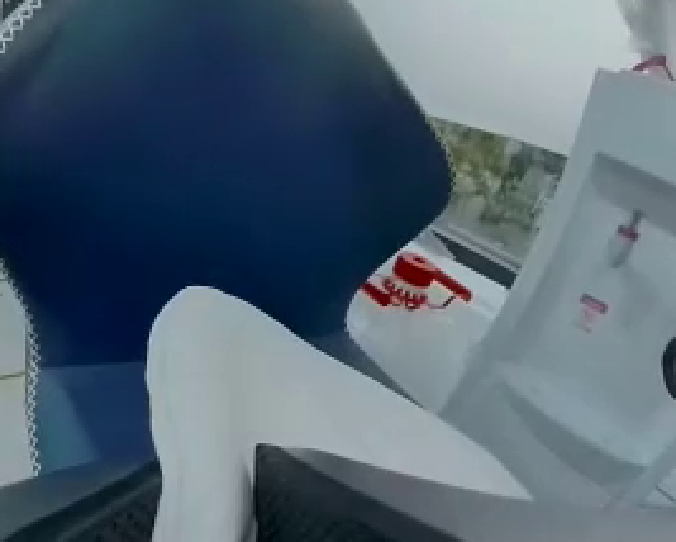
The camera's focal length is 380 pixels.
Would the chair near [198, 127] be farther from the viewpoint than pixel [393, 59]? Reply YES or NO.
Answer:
NO
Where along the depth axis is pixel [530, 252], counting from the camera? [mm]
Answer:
510 mm
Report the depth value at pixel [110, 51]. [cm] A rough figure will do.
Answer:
20 cm
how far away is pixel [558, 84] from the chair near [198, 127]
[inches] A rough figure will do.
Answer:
47 in
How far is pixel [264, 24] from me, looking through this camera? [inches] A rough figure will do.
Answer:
11 in
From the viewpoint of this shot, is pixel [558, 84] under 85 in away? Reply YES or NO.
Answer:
YES
